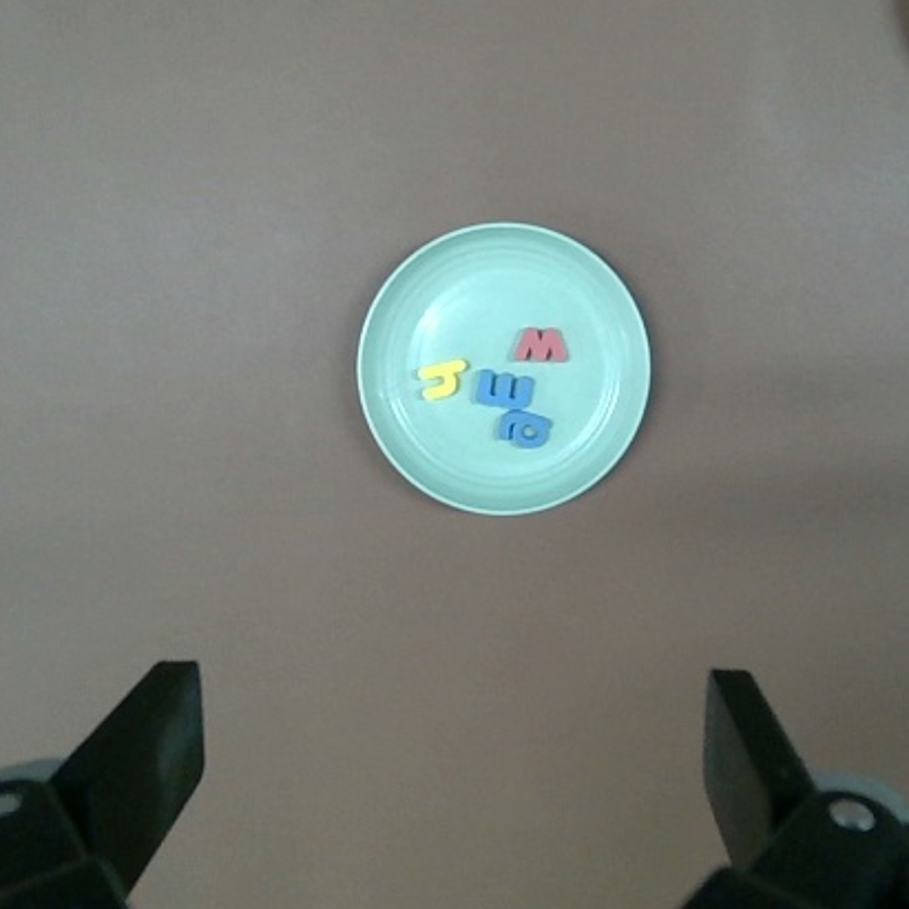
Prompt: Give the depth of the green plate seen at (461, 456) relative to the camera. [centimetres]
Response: 61.0cm

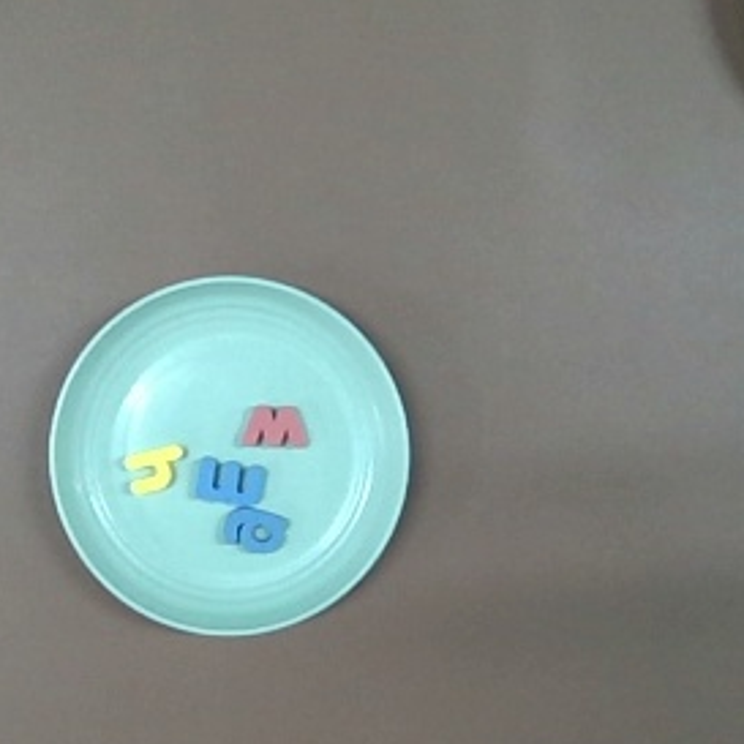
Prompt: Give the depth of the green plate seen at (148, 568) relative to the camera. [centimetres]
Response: 60.8cm

